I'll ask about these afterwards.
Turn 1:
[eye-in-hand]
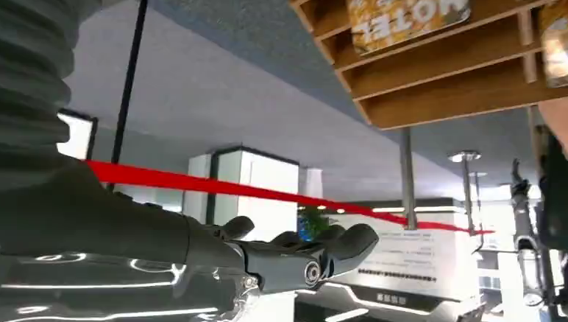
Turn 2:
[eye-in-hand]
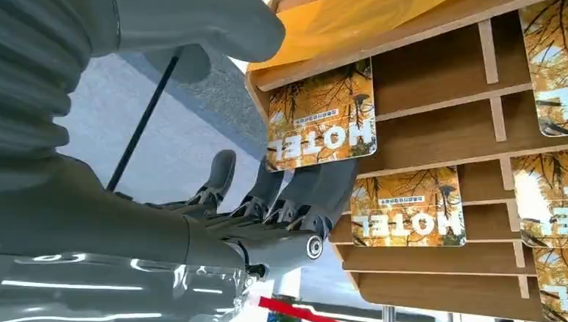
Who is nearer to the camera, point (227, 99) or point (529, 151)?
point (529, 151)
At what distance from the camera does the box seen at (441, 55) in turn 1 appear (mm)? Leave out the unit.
178
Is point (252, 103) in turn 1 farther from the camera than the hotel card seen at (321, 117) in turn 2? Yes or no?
Yes
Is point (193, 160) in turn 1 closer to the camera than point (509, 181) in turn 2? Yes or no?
No
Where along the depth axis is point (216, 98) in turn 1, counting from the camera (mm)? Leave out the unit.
2223
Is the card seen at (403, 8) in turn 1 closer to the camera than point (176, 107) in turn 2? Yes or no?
Yes
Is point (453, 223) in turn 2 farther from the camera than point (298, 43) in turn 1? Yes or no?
No
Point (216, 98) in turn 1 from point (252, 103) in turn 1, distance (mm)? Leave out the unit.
255
